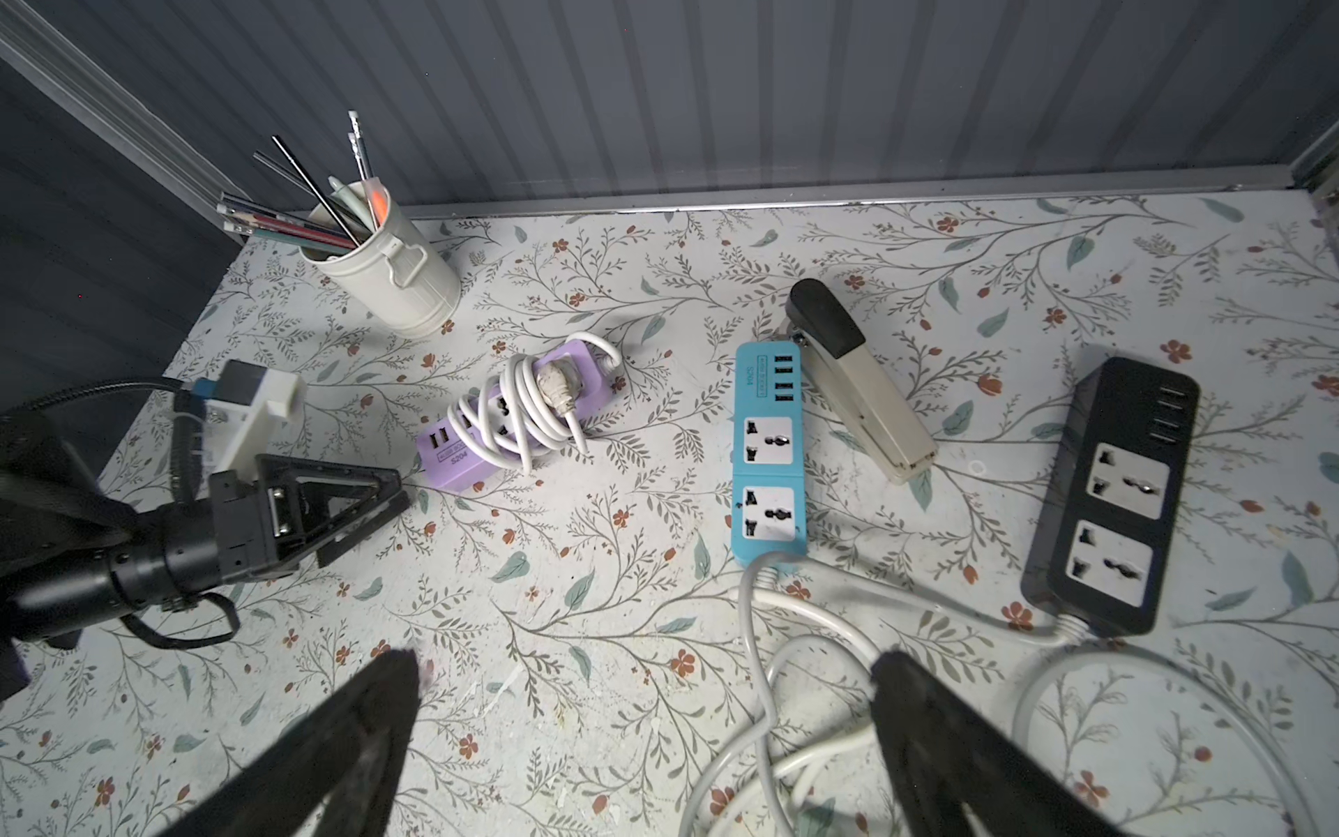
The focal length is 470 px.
- real length of the black power strip at x=1095, y=570, in millimetres? Leave out the unit.
= 159
- Work out whether the black power strip at x=1095, y=570 or the pencil cup is the more distant one.
= pencil cup
- camera to the stapler at x=844, y=370 distance pls
[millimetres] Leave out the unit.
= 328
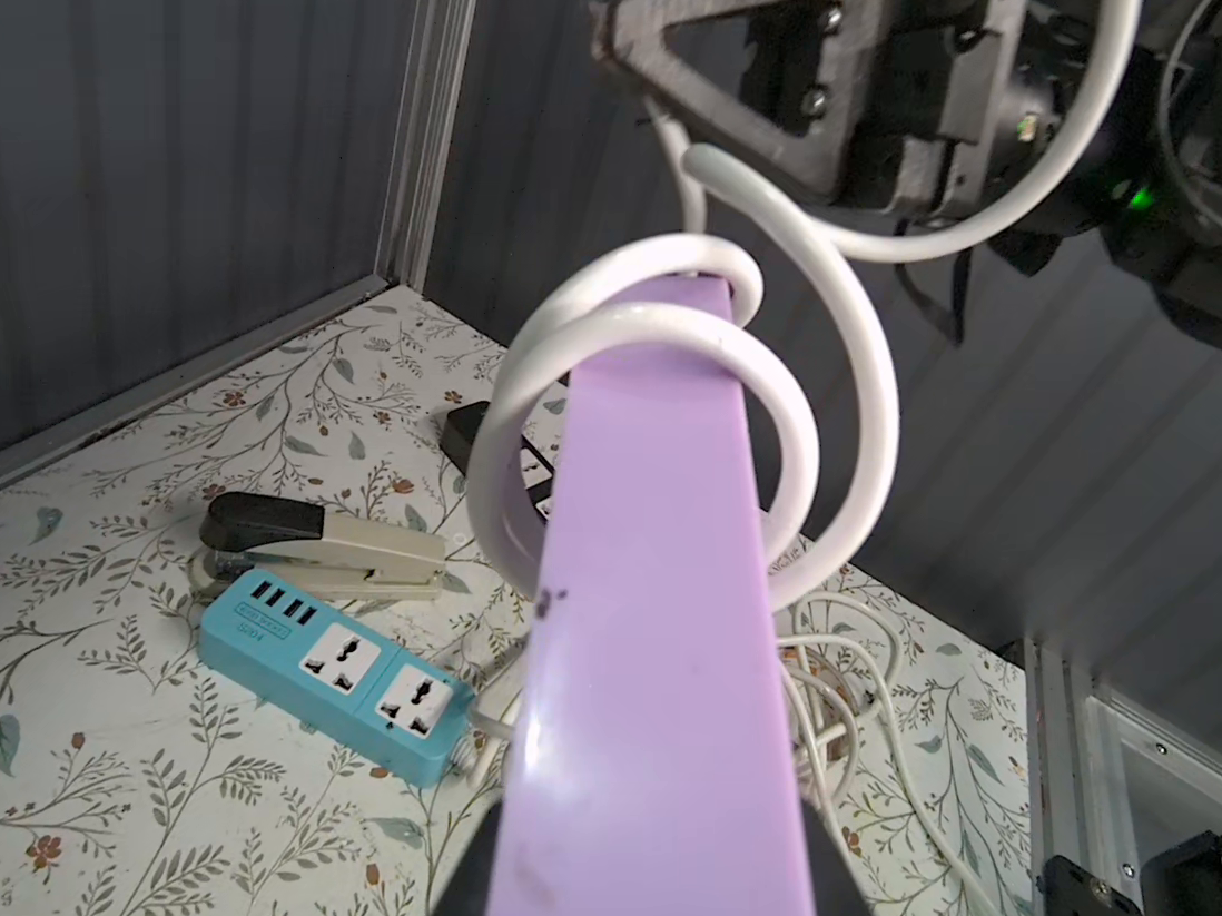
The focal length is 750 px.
- real length of the blue power strip, in millimetres? Leave out the unit.
= 159
- camera to the stapler at x=343, y=558 distance pls
[millimetres] Leave out the unit.
= 476
